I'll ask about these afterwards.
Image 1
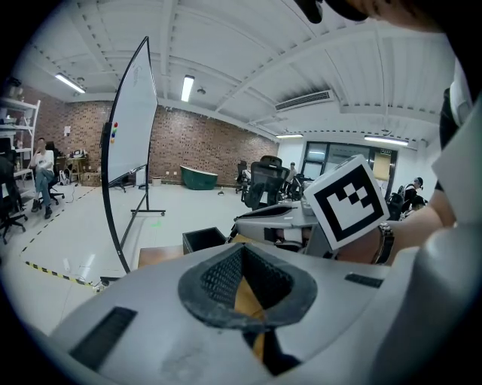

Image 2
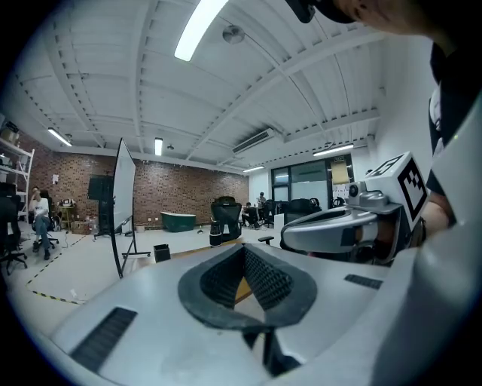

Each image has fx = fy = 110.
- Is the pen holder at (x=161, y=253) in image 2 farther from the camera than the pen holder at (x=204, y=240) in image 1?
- yes
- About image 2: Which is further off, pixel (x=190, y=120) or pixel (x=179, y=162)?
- pixel (x=179, y=162)
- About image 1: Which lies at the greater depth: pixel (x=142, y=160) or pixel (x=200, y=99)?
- pixel (x=200, y=99)
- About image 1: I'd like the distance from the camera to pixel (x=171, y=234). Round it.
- 4 feet
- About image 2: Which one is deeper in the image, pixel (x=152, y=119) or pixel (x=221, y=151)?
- pixel (x=221, y=151)
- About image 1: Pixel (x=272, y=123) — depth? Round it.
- 13 feet
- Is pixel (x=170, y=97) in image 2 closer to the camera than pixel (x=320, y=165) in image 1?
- yes
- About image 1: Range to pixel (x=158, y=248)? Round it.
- 1 foot
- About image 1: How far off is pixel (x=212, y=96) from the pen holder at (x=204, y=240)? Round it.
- 13 feet
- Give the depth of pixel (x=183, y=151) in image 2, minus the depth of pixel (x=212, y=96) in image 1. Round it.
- 4 feet
